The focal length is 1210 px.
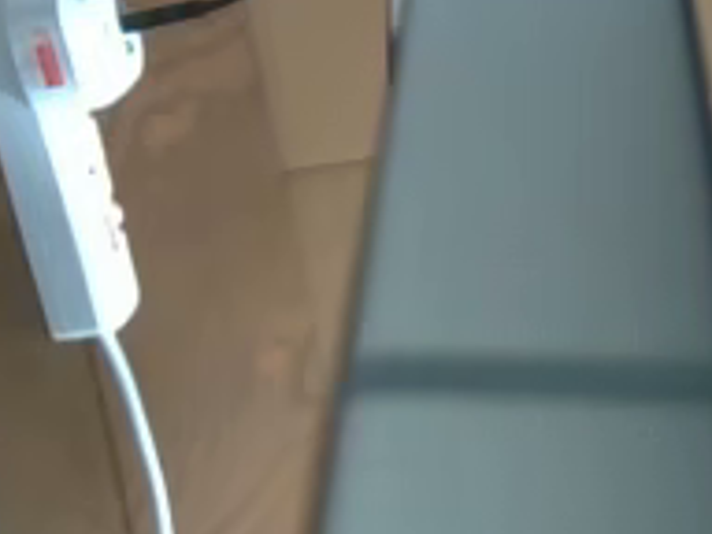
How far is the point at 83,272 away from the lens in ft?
1.800

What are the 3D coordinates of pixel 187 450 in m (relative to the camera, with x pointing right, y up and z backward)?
(-0.094, -0.106, -0.697)

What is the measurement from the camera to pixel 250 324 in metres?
0.838

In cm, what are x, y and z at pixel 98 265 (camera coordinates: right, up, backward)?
(-11.4, -0.1, -56.2)

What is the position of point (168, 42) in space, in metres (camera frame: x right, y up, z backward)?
(-0.111, 0.135, -0.773)

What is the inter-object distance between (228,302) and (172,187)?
0.097 m

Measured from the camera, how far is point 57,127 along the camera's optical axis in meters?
0.543

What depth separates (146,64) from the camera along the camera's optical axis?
73.1 cm

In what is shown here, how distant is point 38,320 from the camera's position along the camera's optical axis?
553 millimetres

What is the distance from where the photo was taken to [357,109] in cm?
96.4

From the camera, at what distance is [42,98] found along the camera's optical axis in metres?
0.519

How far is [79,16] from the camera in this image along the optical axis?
51.3cm

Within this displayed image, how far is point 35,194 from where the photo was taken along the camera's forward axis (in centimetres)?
54.2
